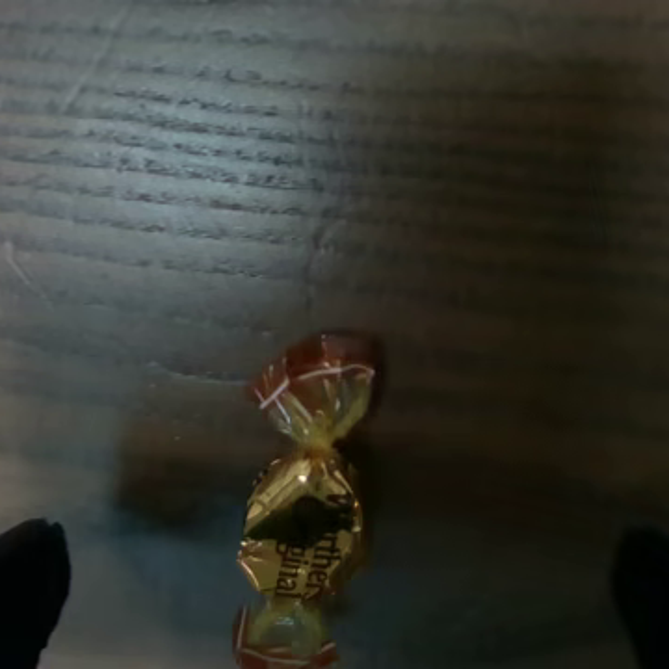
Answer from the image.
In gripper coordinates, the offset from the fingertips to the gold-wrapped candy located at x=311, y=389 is 0.2 inches to the left, 0.9 inches up and 0.2 inches forward.
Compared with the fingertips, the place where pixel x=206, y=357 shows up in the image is higher.
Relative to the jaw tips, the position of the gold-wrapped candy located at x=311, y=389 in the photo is higher.
